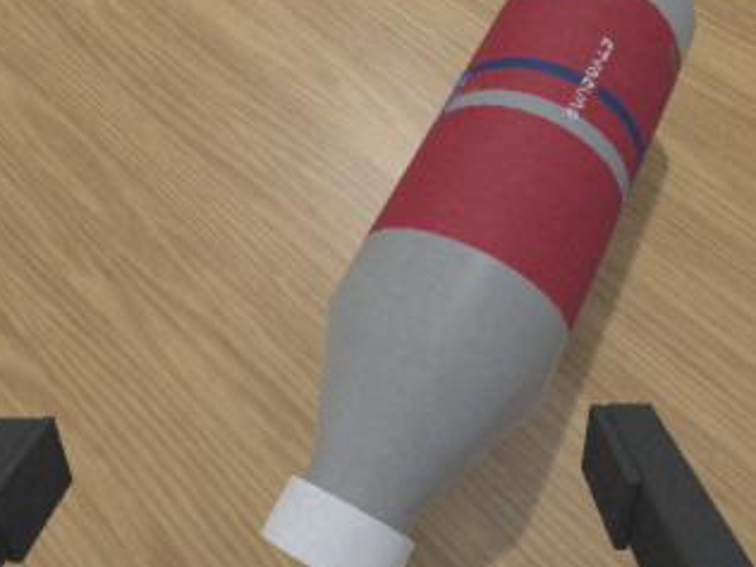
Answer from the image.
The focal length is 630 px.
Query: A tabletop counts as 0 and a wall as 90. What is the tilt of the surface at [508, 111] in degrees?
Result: Around 14 deg
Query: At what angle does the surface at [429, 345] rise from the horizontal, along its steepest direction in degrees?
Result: Around 23 deg
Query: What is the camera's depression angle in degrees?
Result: Around 66 deg
